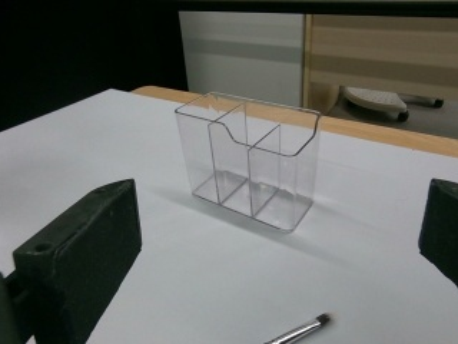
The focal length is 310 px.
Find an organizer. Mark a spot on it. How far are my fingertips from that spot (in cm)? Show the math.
Where the fingertips would meet: at (275, 195), depth: about 11.2 cm
Organizer: at (271, 179), depth: about 26.8 cm
Ahead = object depth - fingertip depth = 26.8 - 11.2 = 15.6 cm
Right of the fingertips: about 0.9 cm
Down from the fingertips: about -0.2 cm
Total distance = sqrt(ahead^2 + right^2 + down^2) = sqrt(15.6^2 + 0.9^2 + (-0.2)^2) = 15.6 cm
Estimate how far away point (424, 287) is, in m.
0.239
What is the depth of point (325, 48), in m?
1.394
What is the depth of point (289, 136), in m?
0.306
